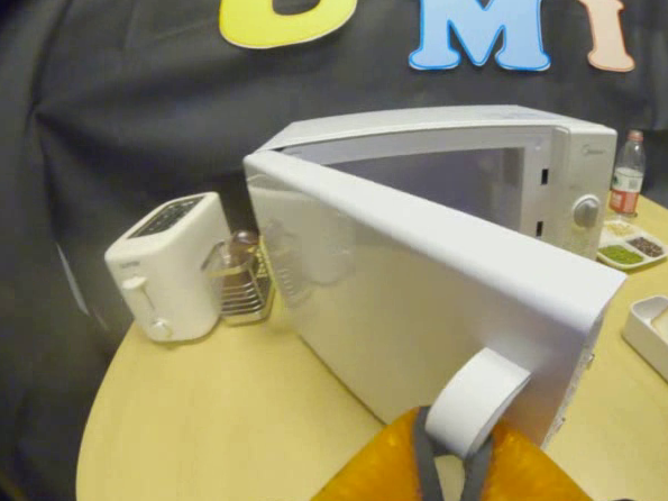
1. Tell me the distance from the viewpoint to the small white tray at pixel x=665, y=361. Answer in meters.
About 0.257m
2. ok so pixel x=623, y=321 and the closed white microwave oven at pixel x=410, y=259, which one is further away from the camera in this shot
No closed white microwave oven in this image
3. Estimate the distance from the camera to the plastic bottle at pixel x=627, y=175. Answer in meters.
About 0.513m
